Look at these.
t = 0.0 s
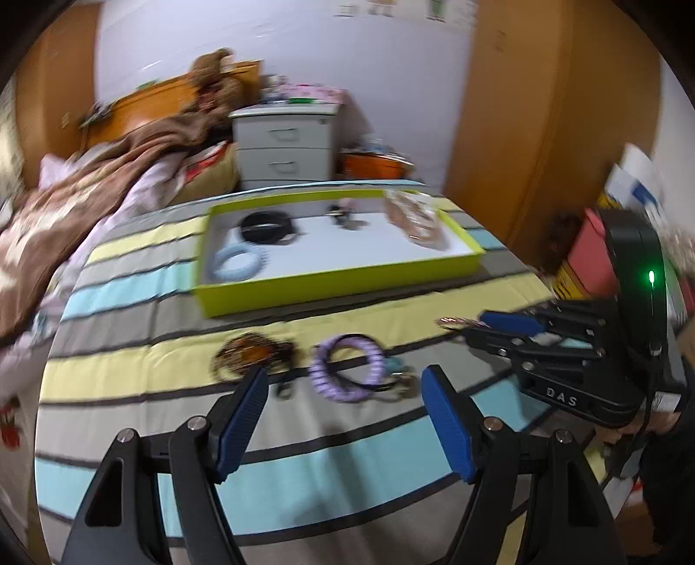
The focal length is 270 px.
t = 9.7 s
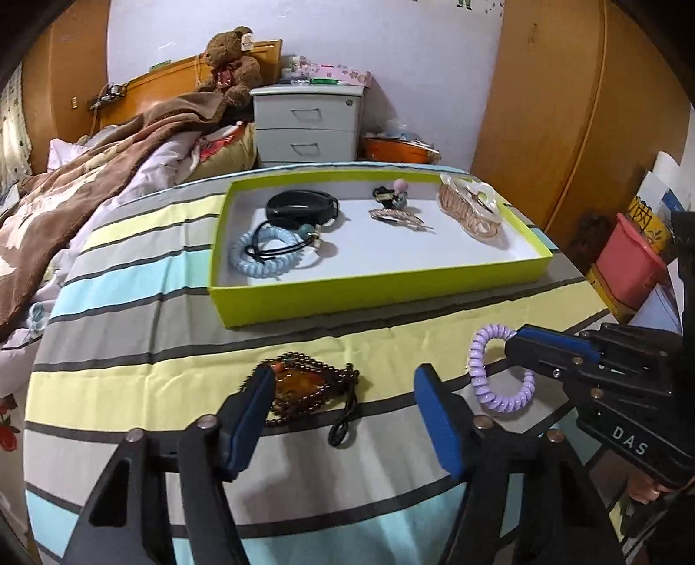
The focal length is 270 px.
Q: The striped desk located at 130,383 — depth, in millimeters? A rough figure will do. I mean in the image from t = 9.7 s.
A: Roughly 118 millimetres from the viewpoint.
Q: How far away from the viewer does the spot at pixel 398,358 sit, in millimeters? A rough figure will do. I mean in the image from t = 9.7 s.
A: Around 150 millimetres.
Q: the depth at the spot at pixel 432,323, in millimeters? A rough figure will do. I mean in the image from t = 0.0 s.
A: Depth: 218 millimetres.
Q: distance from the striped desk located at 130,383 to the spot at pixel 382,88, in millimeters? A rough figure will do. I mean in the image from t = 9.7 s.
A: About 1420 millimetres apart.
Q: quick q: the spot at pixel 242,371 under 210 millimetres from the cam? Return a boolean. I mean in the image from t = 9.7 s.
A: True
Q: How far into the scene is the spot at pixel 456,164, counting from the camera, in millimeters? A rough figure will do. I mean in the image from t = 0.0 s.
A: Estimated at 1137 millimetres.
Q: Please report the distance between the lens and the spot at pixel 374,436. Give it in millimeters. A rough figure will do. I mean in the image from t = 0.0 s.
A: About 149 millimetres.
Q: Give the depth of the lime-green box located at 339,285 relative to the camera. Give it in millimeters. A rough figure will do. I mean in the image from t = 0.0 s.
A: Close to 216 millimetres.
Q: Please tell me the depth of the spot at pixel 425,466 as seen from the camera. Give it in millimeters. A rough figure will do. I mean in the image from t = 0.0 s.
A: About 135 millimetres.
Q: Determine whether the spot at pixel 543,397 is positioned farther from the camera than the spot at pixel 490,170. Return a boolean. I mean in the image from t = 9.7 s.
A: False
